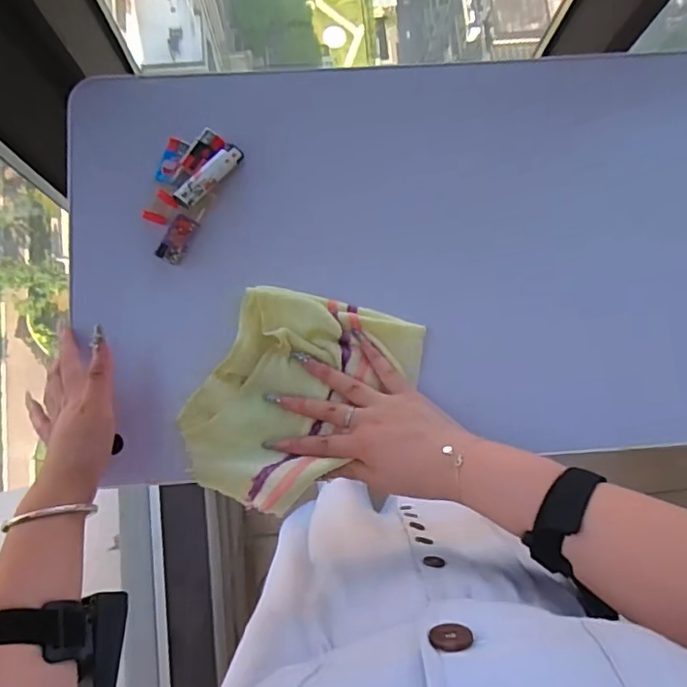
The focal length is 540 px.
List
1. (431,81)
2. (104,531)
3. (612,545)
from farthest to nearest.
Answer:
(104,531), (431,81), (612,545)

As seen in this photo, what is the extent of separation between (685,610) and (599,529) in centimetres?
5.8

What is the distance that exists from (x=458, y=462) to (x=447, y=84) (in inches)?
26.30

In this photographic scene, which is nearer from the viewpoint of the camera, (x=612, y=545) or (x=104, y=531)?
(x=612, y=545)

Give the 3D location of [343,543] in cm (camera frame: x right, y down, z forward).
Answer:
(0.0, 18.3, 49.6)

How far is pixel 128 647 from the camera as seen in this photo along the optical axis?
38.66 inches

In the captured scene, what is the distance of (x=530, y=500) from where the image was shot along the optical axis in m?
0.38

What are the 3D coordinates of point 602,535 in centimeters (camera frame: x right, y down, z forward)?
(15.9, 11.8, 33.2)

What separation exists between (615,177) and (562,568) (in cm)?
68.9

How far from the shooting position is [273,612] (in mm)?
465

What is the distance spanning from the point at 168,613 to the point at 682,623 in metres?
0.96

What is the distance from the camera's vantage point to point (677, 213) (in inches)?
31.64

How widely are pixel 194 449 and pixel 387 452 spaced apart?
17.1 centimetres

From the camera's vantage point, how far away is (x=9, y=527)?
0.39 m

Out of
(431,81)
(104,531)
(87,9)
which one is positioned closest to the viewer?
(87,9)

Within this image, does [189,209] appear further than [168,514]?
No

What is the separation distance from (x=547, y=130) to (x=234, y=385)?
26.30 inches

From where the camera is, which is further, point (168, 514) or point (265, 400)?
point (168, 514)

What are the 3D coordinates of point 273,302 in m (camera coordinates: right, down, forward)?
(-0.063, -0.037, 0.486)

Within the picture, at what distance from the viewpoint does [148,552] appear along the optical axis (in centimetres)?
102.3

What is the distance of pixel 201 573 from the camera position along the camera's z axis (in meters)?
1.06

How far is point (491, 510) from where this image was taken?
0.40 metres

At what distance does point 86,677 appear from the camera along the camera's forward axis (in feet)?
1.21
